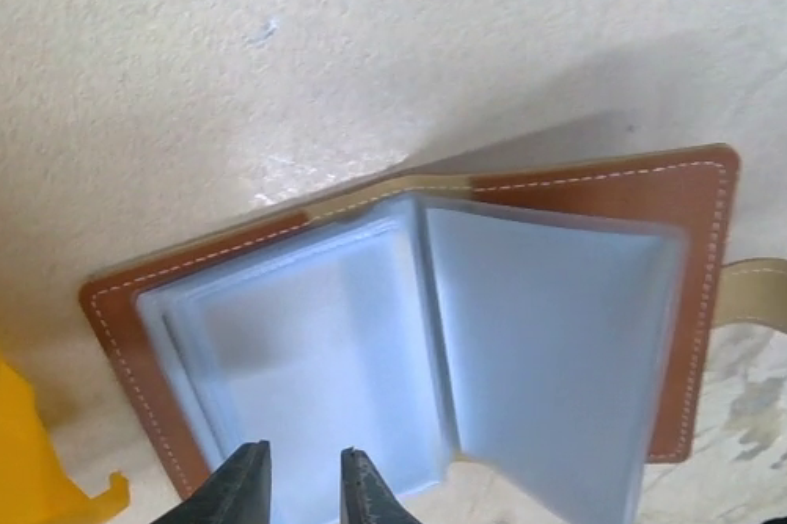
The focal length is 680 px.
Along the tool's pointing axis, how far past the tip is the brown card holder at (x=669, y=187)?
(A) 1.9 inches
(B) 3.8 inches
(A) 1.9 inches
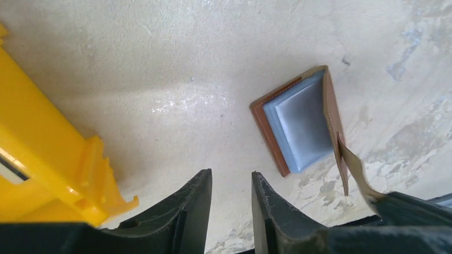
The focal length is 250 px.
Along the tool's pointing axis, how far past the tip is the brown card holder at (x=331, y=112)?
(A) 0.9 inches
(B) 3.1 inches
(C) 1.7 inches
(B) 3.1 inches
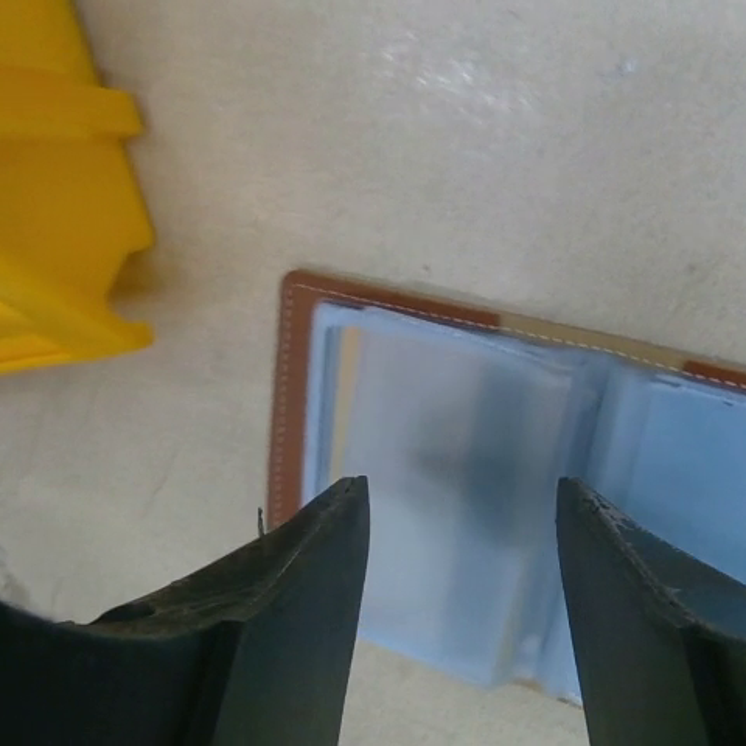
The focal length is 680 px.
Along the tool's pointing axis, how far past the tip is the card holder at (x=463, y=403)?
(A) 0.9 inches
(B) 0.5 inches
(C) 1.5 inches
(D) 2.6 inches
(A) 0.9 inches
